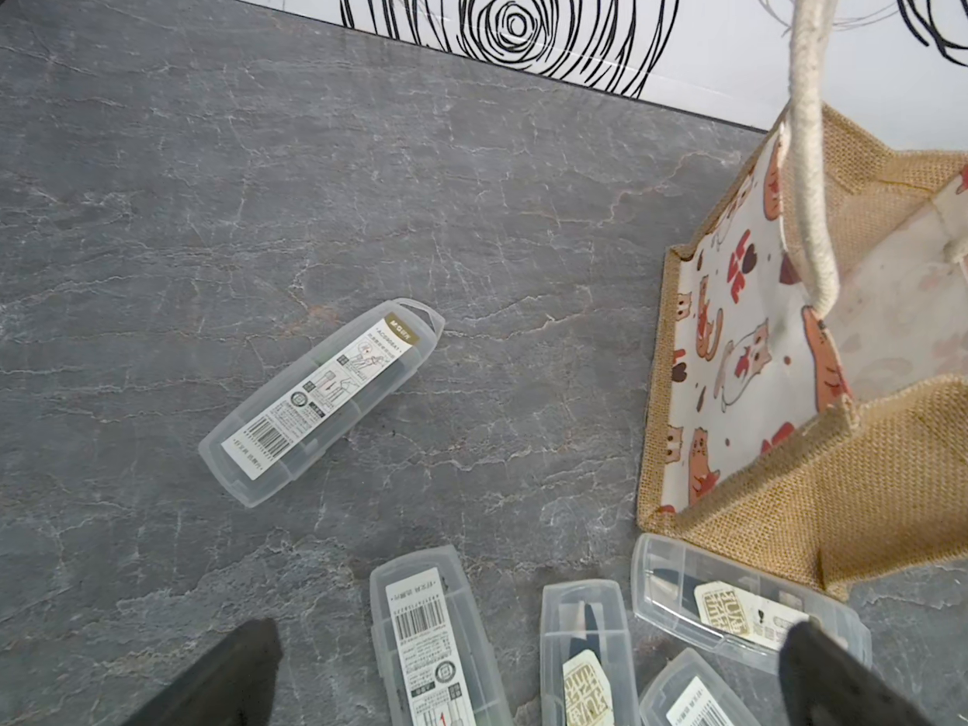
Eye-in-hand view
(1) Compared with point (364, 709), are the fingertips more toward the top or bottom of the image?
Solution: Top
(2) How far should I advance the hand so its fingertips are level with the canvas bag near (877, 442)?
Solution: 5.4 inches
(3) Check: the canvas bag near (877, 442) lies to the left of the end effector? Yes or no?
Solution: No
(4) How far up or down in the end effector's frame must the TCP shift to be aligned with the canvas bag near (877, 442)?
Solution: 2.5 inches down
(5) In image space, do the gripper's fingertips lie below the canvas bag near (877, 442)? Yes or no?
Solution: Yes
